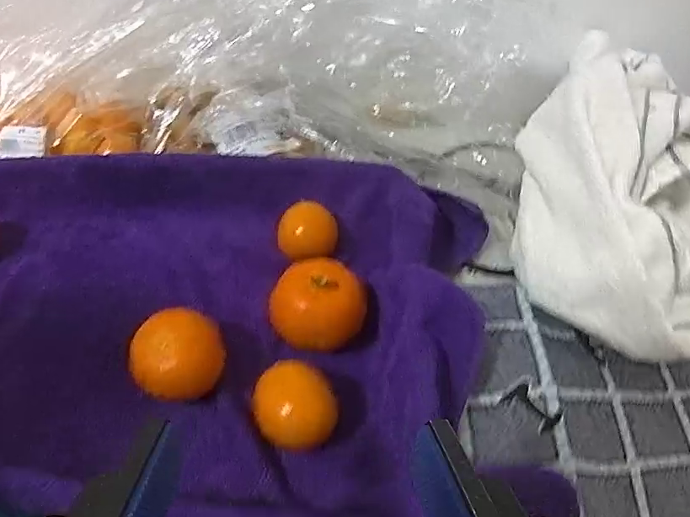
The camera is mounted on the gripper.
The purple towel at (13, 402) is fixed in place; which horizontal direction should the big orange at (317, 304) be shifted to reach it? left
Is the big orange at (317, 304) too broad to fit between fingers with a 100 millimetres opening? Return a boolean. False
Along the horizontal axis of the image, is the white cloth at (616, 251) left or right of the purple towel at (13, 402)? right
The white cloth at (616, 251) remains still. In the picture, must the purple towel at (13, 402) travel down or up to get to it? up
Against the purple towel at (13, 402), is the big orange at (317, 304) down or up in the picture? up
